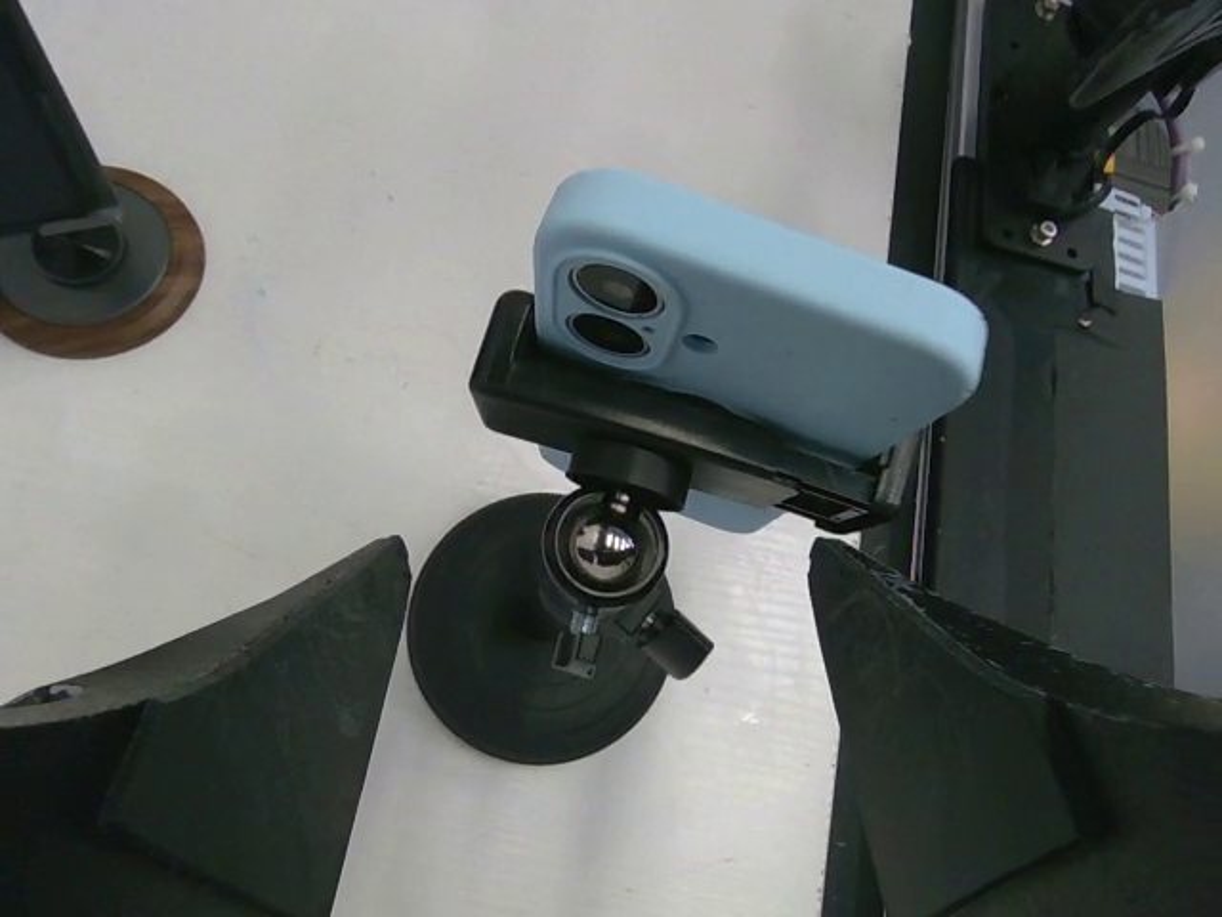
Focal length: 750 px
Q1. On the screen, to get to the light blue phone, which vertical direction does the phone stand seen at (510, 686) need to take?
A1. up

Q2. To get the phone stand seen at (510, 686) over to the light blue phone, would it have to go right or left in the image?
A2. right

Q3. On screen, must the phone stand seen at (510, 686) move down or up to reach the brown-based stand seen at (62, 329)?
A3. up

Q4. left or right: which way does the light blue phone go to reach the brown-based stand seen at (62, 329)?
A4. left

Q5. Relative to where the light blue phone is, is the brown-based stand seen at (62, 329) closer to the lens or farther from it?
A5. farther

